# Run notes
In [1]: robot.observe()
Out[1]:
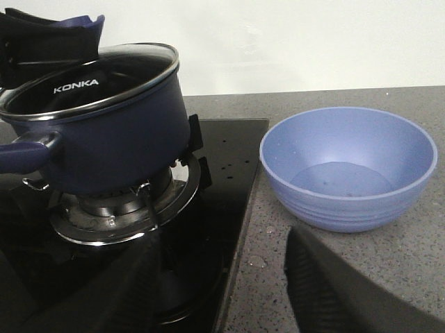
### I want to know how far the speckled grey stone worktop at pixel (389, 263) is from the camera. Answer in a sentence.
The estimated depth of the speckled grey stone worktop at pixel (389, 263) from the camera is 285 mm.

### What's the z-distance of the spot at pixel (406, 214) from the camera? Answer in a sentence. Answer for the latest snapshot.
Measured from the camera, the spot at pixel (406, 214) is 325 mm away.

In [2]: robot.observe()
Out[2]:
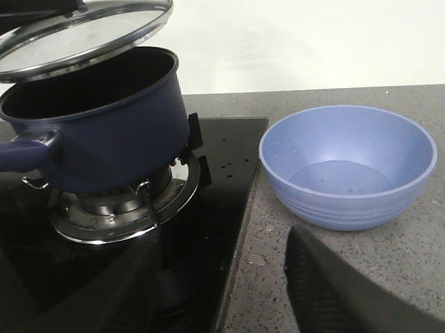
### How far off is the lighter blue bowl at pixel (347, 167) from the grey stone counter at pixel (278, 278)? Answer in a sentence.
The lighter blue bowl at pixel (347, 167) lies at a distance from the grey stone counter at pixel (278, 278) of about 154 mm.

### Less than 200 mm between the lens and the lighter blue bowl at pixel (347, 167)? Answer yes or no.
no

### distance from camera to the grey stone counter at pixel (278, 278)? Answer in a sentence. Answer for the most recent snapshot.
By my estimate, the grey stone counter at pixel (278, 278) is 288 mm from the camera.

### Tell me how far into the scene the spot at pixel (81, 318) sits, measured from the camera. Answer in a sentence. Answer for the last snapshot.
Seen from the camera, the spot at pixel (81, 318) lies at a depth of 66 mm.

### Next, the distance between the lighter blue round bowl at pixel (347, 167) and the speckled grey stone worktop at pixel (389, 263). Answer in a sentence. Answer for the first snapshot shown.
distance from the lighter blue round bowl at pixel (347, 167) to the speckled grey stone worktop at pixel (389, 263) is roughly 120 mm

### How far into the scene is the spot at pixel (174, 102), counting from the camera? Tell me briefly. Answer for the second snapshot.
The depth of the spot at pixel (174, 102) is 331 mm.

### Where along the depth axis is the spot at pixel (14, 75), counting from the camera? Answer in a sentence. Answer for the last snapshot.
The camera sees the spot at pixel (14, 75) at a depth of 221 mm.

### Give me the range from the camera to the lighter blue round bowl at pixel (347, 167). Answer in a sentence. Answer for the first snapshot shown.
The lighter blue round bowl at pixel (347, 167) is at a depth of 376 mm.

